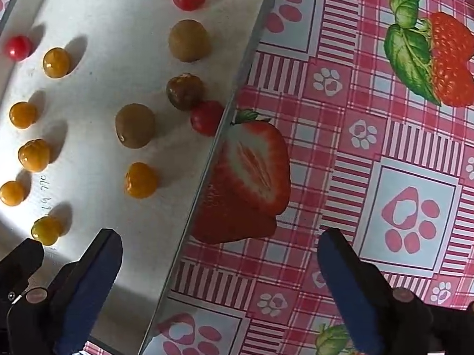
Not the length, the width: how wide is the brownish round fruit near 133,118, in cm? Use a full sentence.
To grasp the brownish round fruit near 133,118, the gripper must open about 2.4 centimeters.
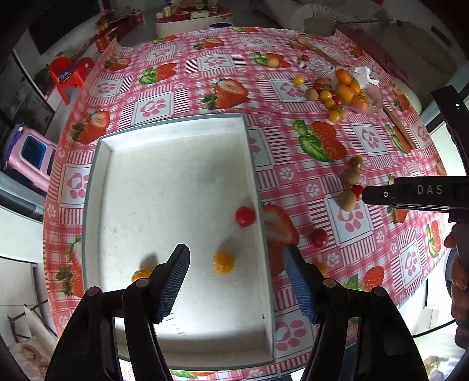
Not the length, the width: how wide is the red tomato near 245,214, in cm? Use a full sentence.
To grasp the red tomato near 245,214, the gripper must open about 2.1 centimeters.
